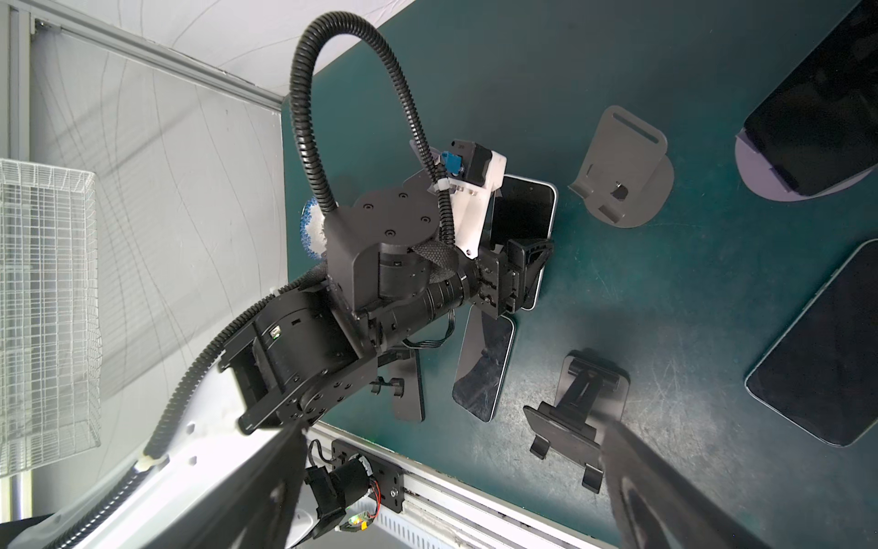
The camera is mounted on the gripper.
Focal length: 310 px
Measured sideways from the fingers, the position of the dark phone at 526,199 is 8 cm to the right.
The arm's lateral step to align the jaws with the black stand at 592,387 is 14 cm to the right.
Along where the gripper points, the separation between its tips and the dark phone at 526,199 is 29 cm.
